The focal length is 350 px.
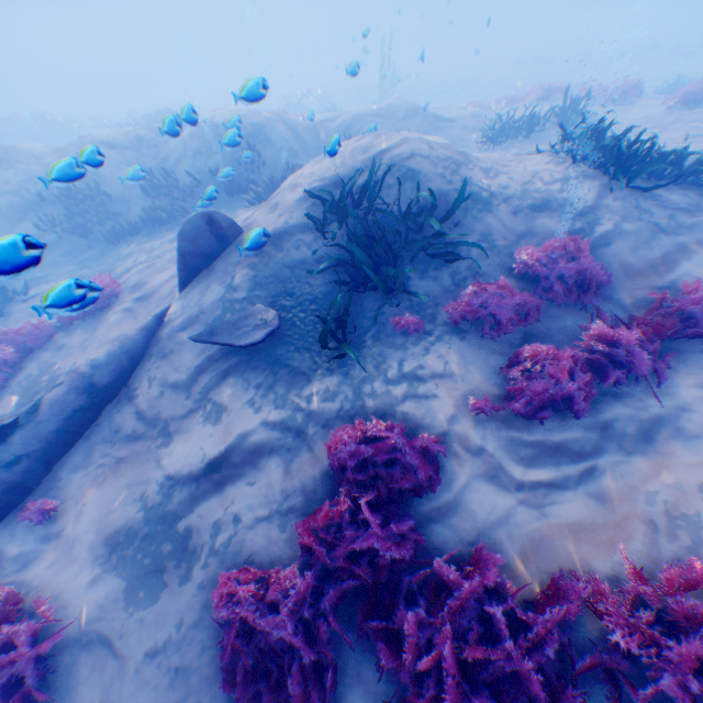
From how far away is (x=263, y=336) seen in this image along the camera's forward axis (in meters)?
5.46

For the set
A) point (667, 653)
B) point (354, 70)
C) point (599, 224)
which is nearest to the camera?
point (667, 653)

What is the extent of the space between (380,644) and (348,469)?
162 cm

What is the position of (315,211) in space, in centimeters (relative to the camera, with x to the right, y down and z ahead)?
(-72, -281, 705)

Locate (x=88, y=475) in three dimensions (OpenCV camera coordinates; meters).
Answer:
(-4.10, 1.93, 5.48)

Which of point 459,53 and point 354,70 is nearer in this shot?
point 354,70

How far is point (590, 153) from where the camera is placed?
6992 millimetres

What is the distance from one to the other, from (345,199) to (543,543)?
20.5 feet

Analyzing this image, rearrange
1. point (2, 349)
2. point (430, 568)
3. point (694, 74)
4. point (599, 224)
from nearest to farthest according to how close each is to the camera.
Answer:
point (430, 568), point (599, 224), point (2, 349), point (694, 74)

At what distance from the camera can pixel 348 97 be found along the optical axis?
1446 inches

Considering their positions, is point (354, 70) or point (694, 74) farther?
point (694, 74)

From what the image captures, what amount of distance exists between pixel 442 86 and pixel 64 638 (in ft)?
145

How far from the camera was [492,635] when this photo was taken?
325 centimetres

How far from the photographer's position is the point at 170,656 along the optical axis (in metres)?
4.03

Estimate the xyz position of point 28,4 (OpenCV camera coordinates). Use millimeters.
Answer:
(-49381, -52902, 53656)

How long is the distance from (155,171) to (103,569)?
14.0 meters

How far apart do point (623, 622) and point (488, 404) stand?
7.37 feet

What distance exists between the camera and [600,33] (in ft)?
171

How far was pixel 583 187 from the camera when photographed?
22.1 feet

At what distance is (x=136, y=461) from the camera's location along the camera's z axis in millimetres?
5312

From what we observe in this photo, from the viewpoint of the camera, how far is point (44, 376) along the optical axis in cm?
747

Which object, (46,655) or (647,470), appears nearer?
(647,470)

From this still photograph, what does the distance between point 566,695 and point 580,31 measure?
8695cm
